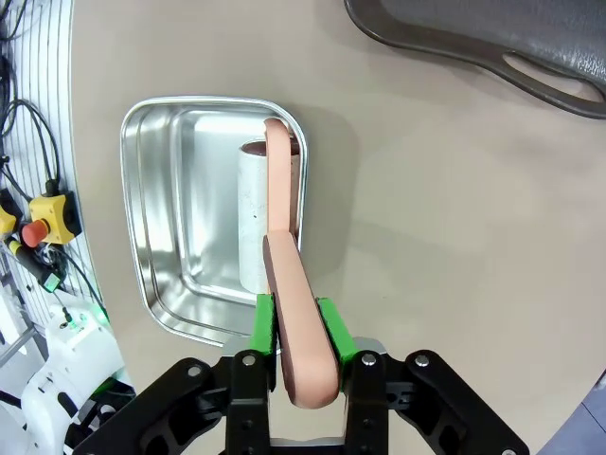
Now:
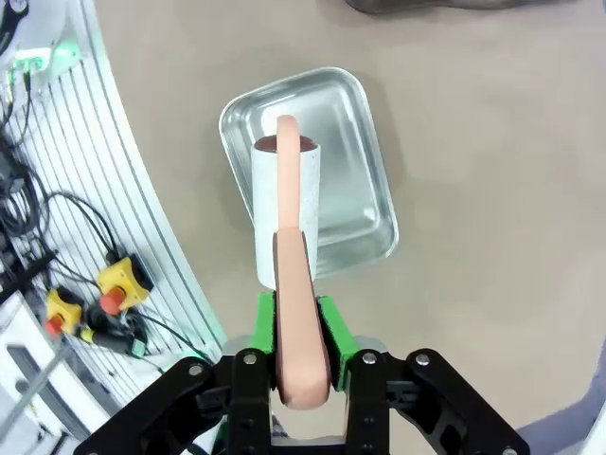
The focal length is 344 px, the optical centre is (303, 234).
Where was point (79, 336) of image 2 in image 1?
[8, 244]
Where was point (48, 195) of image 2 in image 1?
[18, 102]
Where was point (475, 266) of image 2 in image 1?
hidden
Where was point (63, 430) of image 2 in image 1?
out of view
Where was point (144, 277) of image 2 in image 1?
[74, 219]
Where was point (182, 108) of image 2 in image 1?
[119, 79]
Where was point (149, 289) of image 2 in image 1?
[75, 233]
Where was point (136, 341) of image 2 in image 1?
[51, 275]
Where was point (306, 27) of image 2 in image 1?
[288, 29]
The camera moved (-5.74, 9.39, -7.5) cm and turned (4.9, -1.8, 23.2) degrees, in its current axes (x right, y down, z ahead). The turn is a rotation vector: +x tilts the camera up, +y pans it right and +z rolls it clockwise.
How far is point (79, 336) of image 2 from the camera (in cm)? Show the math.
Same point in image 1: (8, 244)
Lens distortion: too large to triangulate
Estimated depth ≈ 63.2 cm
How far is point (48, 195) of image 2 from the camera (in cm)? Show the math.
Same point in image 1: (18, 102)
Lens distortion: too large to triangulate
Estimated depth ≈ 54.4 cm
